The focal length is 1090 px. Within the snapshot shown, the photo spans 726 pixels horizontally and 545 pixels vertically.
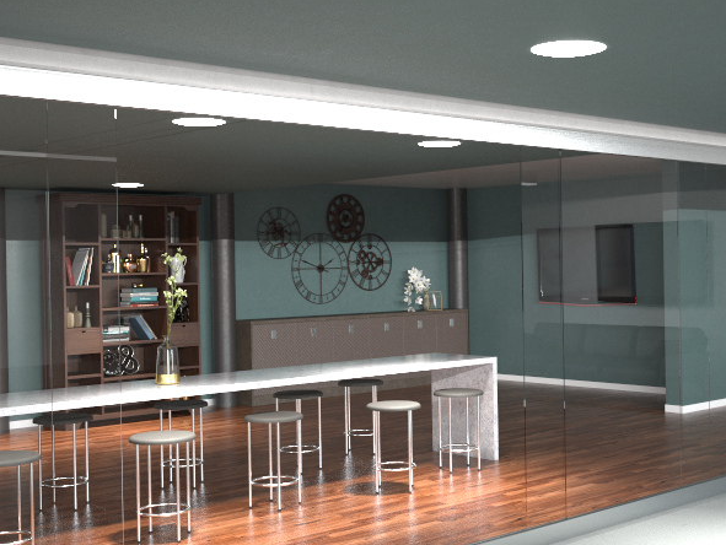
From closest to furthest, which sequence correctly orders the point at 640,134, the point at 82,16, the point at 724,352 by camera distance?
the point at 82,16
the point at 640,134
the point at 724,352

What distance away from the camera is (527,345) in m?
5.04

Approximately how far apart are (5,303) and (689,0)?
223cm

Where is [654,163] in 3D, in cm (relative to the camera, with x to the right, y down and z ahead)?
(154, -58, 568)

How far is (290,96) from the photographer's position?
4107mm

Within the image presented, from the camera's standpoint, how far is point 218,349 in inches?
417

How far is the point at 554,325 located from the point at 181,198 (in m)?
5.51

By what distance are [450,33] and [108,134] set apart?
3.97ft

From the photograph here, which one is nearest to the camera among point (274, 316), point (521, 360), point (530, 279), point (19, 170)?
point (19, 170)

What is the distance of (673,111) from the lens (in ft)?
16.4

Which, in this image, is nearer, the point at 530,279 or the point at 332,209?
the point at 530,279

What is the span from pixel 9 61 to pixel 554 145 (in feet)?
8.62

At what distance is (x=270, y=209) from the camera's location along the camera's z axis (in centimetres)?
1121

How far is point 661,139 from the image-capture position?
5607 millimetres

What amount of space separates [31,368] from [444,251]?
31.1 feet

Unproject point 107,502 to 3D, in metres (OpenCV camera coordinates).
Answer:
(-0.84, 0.76, 3.70)

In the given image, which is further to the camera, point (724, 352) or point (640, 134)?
point (724, 352)

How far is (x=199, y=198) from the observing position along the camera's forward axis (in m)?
10.1

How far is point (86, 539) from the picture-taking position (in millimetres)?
3650

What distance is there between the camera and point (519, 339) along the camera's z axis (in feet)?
40.0

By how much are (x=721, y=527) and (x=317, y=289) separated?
22.2 feet

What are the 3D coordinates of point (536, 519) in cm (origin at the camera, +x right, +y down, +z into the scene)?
(81, 116, 507)

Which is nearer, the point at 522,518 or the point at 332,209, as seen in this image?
the point at 522,518
